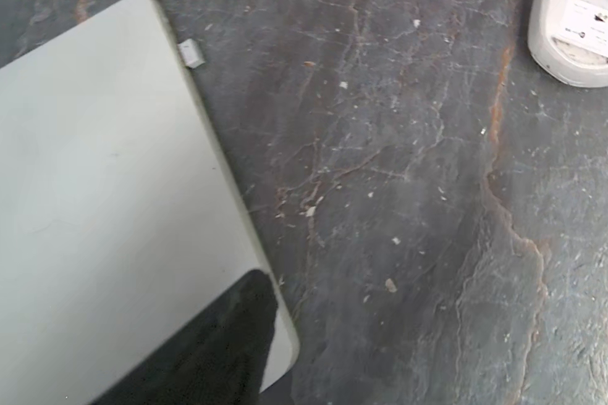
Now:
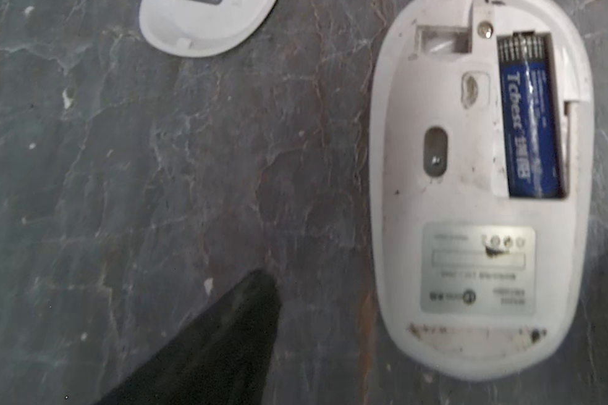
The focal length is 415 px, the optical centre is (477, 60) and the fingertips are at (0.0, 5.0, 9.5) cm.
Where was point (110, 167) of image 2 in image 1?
out of view
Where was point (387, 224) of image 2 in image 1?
out of view
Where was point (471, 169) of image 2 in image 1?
out of view
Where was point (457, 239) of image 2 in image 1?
[583, 8]
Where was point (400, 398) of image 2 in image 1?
[517, 98]
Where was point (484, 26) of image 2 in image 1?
out of view
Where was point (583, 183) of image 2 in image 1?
out of view
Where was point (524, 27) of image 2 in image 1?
out of view
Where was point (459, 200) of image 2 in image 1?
out of view
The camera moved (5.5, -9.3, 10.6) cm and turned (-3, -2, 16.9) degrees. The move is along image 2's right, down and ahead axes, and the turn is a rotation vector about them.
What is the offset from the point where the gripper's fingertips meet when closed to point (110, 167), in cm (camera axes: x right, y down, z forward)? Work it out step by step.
Same point in image 1: out of view, so can't triangulate
Depth by eye ≈ 15.2 cm
Right of the camera ≈ -13.5 cm
Down from the camera ≈ 3.7 cm
From the fingertips = (right, down, depth) - fingertips = (-13.5, 3.7, 15.2) - (0.0, 5.0, 9.5) = (-13.5, -1.3, 5.7) cm
Between the fingers? no
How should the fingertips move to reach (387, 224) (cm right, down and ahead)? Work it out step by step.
Same point in image 1: out of view, so can't triangulate
Depth by eye ≈ 10.4 cm
Right of the camera ≈ -2.3 cm
Down from the camera ≈ 3.9 cm
From the fingertips = (right, down, depth) - fingertips = (-2.3, 3.9, 10.4) - (0.0, 5.0, 9.5) = (-2.3, -1.1, 0.9) cm
Between the fingers? maybe
